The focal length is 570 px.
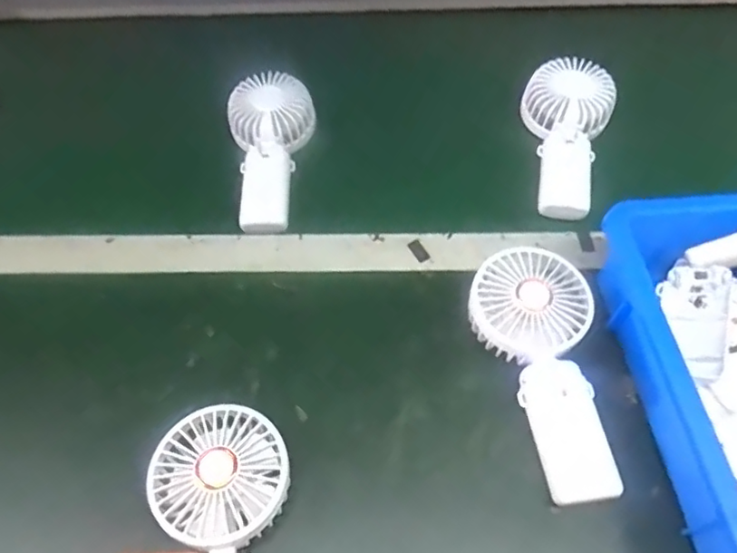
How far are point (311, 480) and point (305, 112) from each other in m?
0.370

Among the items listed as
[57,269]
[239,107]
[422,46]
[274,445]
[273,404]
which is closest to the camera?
[274,445]

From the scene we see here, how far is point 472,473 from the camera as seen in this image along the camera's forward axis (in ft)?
1.322

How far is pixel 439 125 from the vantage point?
785 mm

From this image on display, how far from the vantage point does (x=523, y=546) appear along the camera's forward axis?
1.233 feet

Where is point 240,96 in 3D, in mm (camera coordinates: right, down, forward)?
(-131, -184, 580)

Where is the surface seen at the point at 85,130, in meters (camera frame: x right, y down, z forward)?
(-0.315, -0.162, 0.626)

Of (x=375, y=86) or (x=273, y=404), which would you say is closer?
(x=273, y=404)

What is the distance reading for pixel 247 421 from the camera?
37.7cm

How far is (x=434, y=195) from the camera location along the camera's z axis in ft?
2.617

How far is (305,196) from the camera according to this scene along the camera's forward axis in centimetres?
79.7

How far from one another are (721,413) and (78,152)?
66.9cm

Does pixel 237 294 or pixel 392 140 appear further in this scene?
pixel 392 140

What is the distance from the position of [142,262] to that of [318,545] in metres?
0.290

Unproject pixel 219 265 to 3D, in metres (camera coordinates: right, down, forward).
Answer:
(-0.136, -0.010, 0.519)

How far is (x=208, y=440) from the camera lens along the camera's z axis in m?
0.389

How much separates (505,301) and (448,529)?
16.4cm

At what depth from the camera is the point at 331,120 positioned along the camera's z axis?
30.26 inches

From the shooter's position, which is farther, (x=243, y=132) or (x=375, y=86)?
(x=375, y=86)

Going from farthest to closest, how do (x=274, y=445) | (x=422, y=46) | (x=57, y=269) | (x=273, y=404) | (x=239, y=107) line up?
(x=422, y=46) > (x=239, y=107) > (x=57, y=269) > (x=273, y=404) > (x=274, y=445)

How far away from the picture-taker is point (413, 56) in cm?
75.0

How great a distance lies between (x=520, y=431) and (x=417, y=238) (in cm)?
18.4

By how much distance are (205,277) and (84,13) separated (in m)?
0.490
